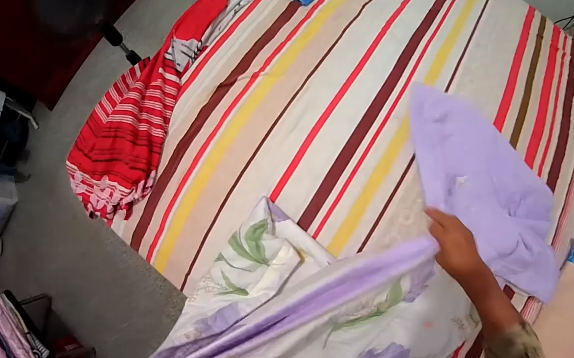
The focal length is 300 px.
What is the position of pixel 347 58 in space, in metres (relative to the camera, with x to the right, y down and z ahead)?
(0.188, -0.389, 0.899)

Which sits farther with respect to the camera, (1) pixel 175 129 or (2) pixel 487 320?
(1) pixel 175 129

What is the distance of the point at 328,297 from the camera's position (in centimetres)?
48.0

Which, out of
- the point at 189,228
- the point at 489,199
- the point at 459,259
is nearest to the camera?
the point at 459,259

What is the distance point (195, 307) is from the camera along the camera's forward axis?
754 mm

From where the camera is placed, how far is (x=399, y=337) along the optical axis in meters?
0.652

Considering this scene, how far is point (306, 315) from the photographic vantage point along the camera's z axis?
0.478m

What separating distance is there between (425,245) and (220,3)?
1049 millimetres

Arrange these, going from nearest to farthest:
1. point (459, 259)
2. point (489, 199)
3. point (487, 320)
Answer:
point (487, 320) → point (459, 259) → point (489, 199)

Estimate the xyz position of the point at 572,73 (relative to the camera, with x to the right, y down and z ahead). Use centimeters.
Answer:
(119.3, -46.8, 78.4)

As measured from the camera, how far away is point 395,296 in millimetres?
549

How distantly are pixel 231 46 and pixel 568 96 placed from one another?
131.2cm

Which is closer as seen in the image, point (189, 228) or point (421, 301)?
point (421, 301)

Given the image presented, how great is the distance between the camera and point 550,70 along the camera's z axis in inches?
31.53

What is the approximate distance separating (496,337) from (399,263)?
0.695 ft

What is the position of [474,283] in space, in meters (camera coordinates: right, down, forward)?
(0.303, 0.174, 0.404)

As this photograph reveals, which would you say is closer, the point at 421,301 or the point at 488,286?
the point at 488,286

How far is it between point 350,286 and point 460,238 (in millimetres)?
210

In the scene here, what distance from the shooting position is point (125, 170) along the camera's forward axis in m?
0.854

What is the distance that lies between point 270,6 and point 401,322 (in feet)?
3.632

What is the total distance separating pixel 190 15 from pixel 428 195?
976mm

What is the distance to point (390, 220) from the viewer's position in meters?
0.799

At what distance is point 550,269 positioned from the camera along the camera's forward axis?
22.92 inches
